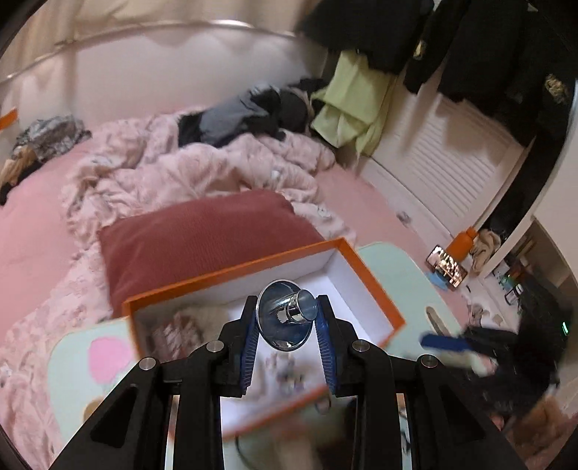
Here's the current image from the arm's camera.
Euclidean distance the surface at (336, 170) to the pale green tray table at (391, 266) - 76 cm
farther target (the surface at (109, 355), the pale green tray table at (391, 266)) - the pale green tray table at (391, 266)
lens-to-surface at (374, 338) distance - 24 cm
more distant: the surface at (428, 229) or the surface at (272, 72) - the surface at (272, 72)
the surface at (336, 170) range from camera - 103 cm
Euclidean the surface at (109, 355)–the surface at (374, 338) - 31 cm
